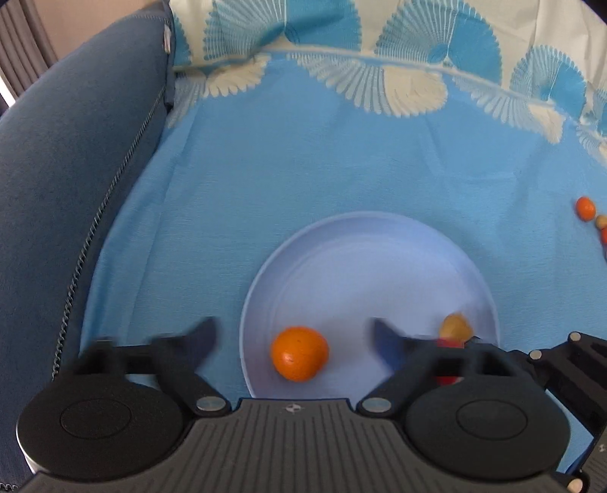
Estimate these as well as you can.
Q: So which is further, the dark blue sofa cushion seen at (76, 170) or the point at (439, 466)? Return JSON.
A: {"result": "dark blue sofa cushion seen at (76, 170)"}
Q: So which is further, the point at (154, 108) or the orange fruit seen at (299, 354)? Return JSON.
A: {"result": "point at (154, 108)"}
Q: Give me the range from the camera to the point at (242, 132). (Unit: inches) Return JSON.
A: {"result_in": 11.8}
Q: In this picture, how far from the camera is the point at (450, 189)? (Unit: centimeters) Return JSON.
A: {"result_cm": 26.4}
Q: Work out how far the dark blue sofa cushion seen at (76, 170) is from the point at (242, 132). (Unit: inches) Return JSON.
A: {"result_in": 7.4}
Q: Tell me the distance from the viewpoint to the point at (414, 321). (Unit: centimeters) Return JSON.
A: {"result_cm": 19.7}
